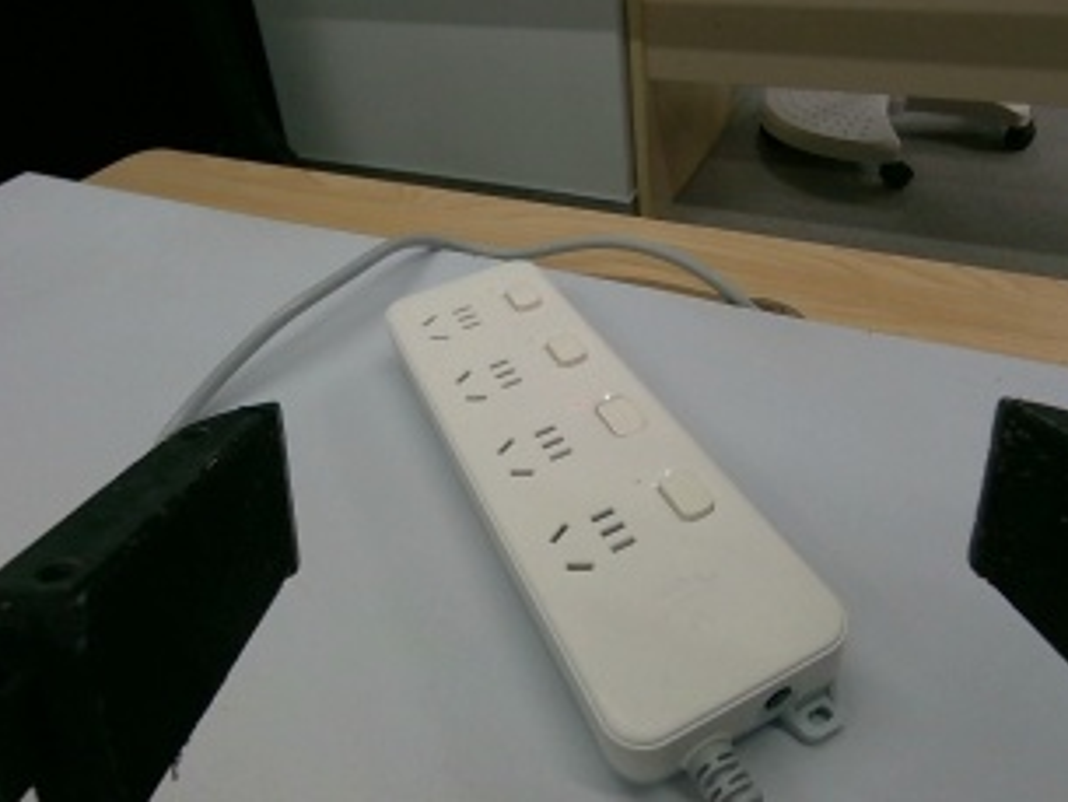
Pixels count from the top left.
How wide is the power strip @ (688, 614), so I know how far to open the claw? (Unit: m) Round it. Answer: 0.07m
